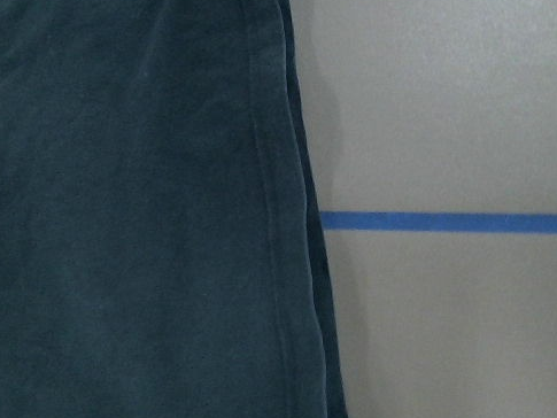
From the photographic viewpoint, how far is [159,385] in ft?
0.94

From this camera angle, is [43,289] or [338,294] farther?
[43,289]

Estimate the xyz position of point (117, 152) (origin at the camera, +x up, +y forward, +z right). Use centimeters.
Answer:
(3.3, 31.0, -9.4)

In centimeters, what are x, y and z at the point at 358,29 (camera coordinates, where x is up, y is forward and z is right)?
(9.8, 29.0, 4.4)

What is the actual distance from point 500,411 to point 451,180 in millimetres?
113

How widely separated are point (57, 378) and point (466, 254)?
0.766 feet

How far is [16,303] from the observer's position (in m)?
0.31

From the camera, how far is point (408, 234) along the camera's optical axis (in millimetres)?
273

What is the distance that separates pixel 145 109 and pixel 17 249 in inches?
4.49

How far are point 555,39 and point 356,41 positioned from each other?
99 mm

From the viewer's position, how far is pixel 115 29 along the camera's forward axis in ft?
1.06

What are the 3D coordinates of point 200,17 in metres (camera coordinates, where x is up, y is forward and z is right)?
(0.112, 0.309, -0.046)

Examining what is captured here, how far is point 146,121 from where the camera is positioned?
309mm

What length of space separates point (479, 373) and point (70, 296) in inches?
8.80

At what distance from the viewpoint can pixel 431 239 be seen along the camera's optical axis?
0.27 meters

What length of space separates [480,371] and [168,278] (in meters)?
0.17

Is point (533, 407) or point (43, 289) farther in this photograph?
point (43, 289)

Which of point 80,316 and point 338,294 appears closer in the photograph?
point 338,294

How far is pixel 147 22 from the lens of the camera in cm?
31.8

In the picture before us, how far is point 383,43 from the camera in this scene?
0.937 feet

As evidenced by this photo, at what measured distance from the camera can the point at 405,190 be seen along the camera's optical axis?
276mm
